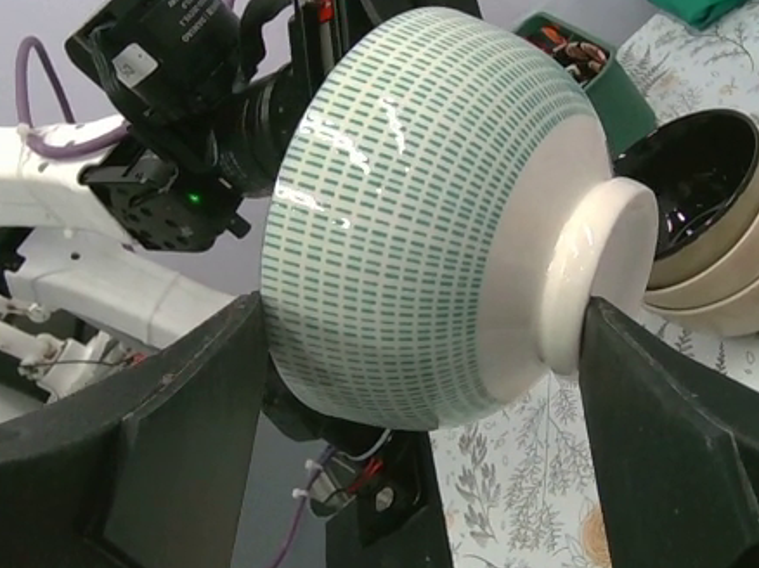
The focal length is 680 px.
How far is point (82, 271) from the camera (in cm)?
50.6
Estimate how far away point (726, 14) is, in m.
0.630
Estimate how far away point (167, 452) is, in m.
0.087
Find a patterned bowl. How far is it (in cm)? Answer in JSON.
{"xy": [449, 208], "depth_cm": 12.8}
